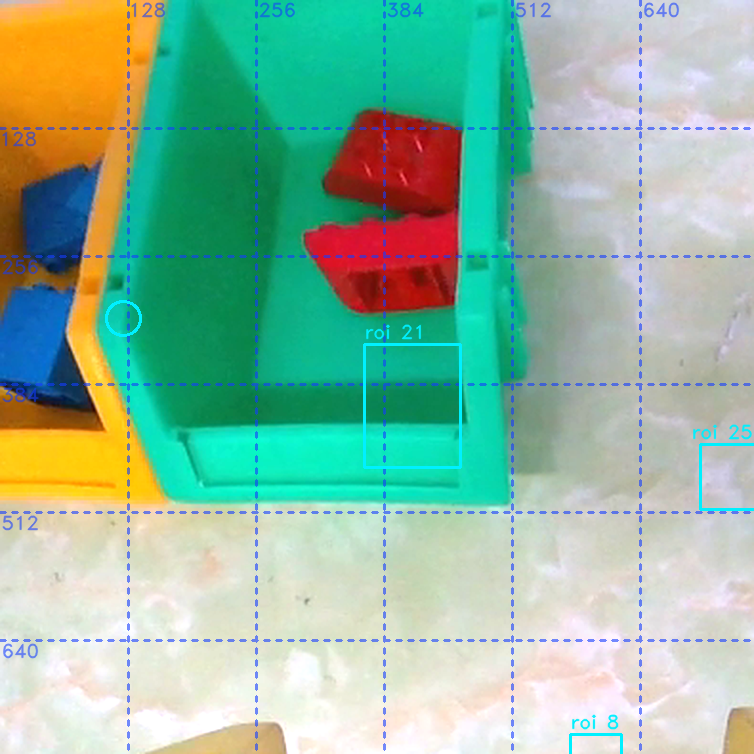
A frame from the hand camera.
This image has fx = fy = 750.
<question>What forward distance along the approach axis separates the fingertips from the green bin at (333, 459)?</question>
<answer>approximately 15 centimetres</answer>
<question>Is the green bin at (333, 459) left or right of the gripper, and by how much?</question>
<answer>left: 5 centimetres</answer>
